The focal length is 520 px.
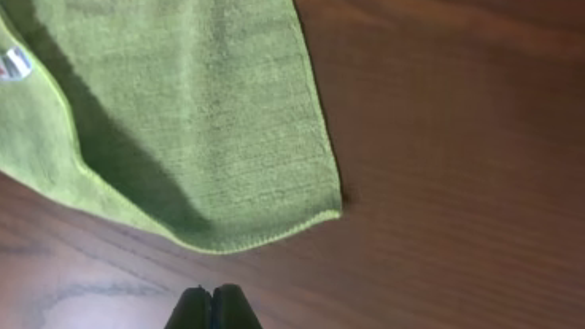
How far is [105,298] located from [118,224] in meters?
0.045

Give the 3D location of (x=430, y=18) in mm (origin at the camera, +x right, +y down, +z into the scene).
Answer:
(73, -80, 293)

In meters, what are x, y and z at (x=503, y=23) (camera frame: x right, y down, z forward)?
(0.110, -0.076, 0.291)

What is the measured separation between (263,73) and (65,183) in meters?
0.138

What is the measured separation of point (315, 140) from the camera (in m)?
0.295

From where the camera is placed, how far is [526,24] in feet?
0.953

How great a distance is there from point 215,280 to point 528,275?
0.536 ft

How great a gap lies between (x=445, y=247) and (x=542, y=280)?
4.8cm

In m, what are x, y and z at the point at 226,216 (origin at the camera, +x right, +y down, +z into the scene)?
(-0.039, 0.030, 0.296)

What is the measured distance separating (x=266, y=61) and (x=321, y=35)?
3.4 centimetres

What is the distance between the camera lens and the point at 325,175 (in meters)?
0.294

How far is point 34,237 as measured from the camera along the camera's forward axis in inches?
11.98

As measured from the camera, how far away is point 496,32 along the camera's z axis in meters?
0.291

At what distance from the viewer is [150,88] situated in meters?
0.301

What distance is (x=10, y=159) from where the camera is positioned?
1.003 feet

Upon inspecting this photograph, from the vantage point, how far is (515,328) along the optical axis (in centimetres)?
28.9

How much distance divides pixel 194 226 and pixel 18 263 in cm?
11.8

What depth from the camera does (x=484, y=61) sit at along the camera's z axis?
0.955 ft
